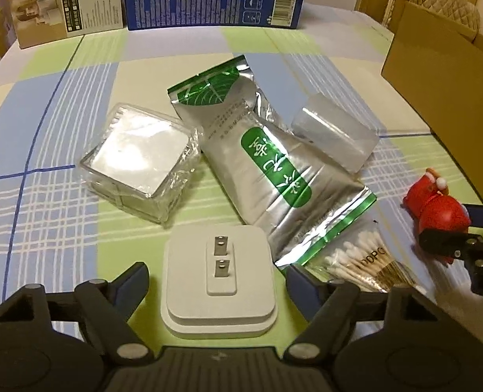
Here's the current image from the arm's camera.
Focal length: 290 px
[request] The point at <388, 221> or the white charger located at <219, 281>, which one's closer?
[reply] white charger located at <219, 281>
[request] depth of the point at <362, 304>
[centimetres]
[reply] 9.0
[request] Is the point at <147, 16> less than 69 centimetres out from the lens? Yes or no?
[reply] Yes.
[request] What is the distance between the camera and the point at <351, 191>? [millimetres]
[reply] 191
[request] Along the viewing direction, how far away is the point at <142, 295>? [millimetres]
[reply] 132
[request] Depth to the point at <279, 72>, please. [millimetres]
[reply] 334
